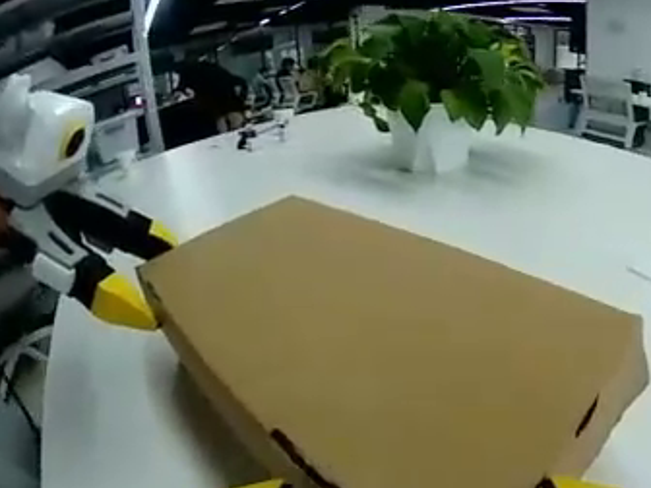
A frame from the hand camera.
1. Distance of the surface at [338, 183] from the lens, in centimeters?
71.8
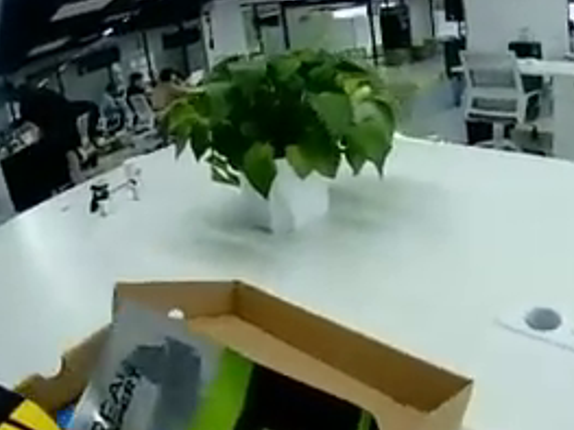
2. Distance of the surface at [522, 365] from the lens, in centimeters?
36.5
